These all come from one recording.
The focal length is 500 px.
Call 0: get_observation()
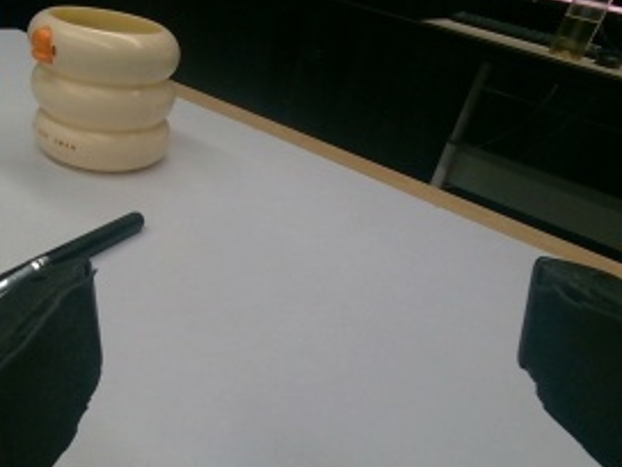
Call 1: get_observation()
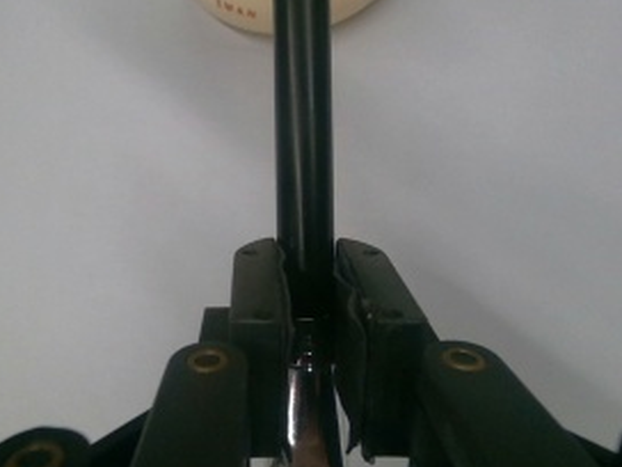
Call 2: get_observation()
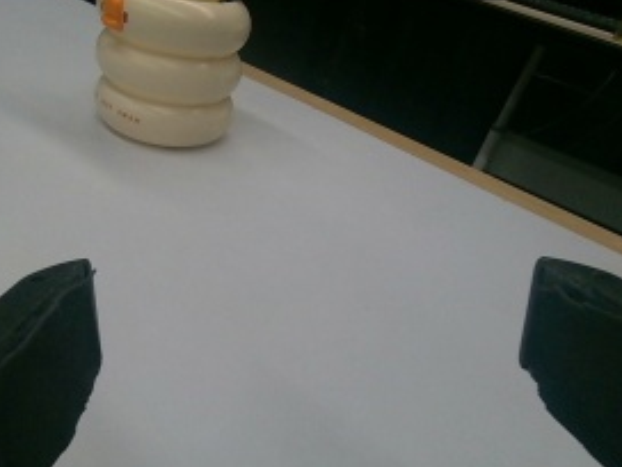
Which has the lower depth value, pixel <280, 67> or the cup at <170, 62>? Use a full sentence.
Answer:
Of pixel <280, 67> and the cup at <170, 62>, nearest the camera position is the cup at <170, 62>.
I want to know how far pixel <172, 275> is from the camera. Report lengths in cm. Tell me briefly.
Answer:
The photo places pixel <172, 275> at a depth of 24.2 cm.
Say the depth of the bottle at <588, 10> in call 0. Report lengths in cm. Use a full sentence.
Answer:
The depth at the bottle at <588, 10> in call 0 is 115.4 cm.
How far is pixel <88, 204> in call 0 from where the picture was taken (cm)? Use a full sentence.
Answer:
The photo places pixel <88, 204> in call 0 at a depth of 31.7 cm.
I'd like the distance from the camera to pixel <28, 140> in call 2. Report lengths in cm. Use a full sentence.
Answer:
The estimated depth of pixel <28, 140> in call 2 from the camera is 31.0 cm.
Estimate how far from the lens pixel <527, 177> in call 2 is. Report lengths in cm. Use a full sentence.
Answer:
The camera sees pixel <527, 177> in call 2 at a depth of 169.3 cm.
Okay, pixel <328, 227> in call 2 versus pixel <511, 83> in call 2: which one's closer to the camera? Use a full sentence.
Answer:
Looking at pixel <328, 227> in call 2 and pixel <511, 83> in call 2, the camera sits closer to pixel <328, 227> in call 2.
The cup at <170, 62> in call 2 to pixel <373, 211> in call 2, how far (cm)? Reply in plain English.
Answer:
Straight-line distance, the cup at <170, 62> in call 2 to pixel <373, 211> in call 2: 16.9 cm.
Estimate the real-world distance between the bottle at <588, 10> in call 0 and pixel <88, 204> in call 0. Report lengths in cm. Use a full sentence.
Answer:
The 3D distance between the bottle at <588, 10> in call 0 and pixel <88, 204> in call 0 comes to 121.6 cm.
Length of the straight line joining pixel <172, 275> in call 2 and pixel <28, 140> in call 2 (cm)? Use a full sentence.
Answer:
The distance separating pixel <172, 275> in call 2 and pixel <28, 140> in call 2 is roughly 15.7 cm.
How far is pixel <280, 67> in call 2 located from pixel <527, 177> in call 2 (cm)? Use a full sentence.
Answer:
The segment joining pixel <280, 67> in call 2 and pixel <527, 177> in call 2 has a length of 88.7 cm.
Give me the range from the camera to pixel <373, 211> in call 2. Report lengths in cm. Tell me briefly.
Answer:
Pixel <373, 211> in call 2 sits 35.7 cm from the camera.
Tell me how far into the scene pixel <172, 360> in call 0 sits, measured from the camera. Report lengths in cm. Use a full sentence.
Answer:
Pixel <172, 360> in call 0 has a depth from the camera of 22.3 cm.
